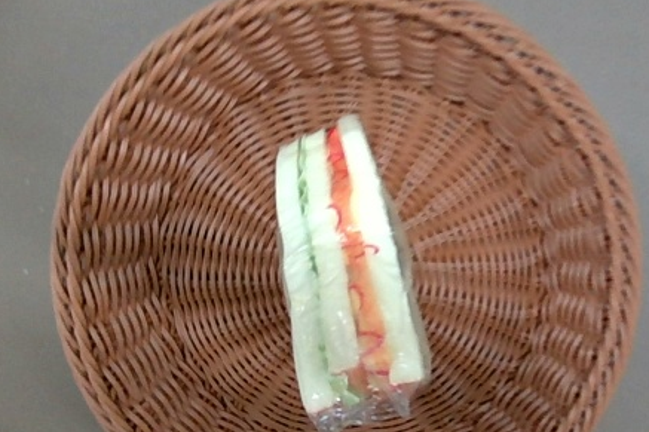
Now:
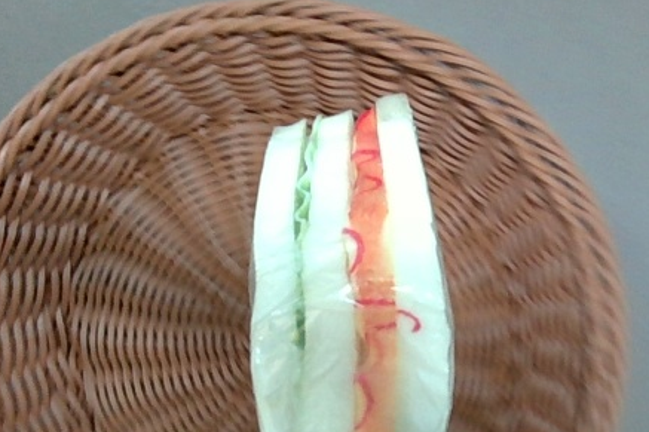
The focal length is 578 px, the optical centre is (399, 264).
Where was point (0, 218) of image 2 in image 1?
[105, 179]
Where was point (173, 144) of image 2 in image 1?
[238, 111]
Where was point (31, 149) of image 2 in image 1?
[128, 118]
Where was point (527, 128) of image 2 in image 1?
[548, 75]
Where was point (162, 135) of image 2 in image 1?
[230, 102]
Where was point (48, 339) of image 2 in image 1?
[144, 283]
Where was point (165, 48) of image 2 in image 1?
[235, 24]
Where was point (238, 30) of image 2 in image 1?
[296, 5]
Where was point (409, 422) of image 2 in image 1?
moved
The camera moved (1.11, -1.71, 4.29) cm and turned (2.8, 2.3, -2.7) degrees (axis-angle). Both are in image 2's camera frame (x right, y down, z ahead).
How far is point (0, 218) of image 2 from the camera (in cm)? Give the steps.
Same point in image 1: (105, 179)
Lens distortion: small
Without the rotation = (105, 179) rotated by (-2.8, -2.3, 2.7) degrees = (81, 192)
Shift in x = 81 - 0 = 81 px
Pixels from centre = 81 - 399 = -318 px
Depth = (focal length × move right - pixels from centre × move ahead) / shift = (578 × 1.11 - (-318) × 4.29) / 81 = (641.58 - (-1364.22)) / 81 = 2005.8 / 81 = 24.8 cm
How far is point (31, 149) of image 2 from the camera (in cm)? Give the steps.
Same point in image 1: (128, 118)
Lens distortion: small
Without the rotation = (128, 118) rotated by (-2.8, -2.3, 2.7) degrees = (109, 132)
Shift in x = 109 - 31 = 78 px
Pixels from centre = 109 - 399 = -290 px
Depth = (focal length × move right - pixels from centre × move ahead) / shift = (578 × 1.11 - (-290) × 4.29) / 78 = (641.58 - (-1244.1)) / 78 = 1885.68 / 78 = 24.2 cm
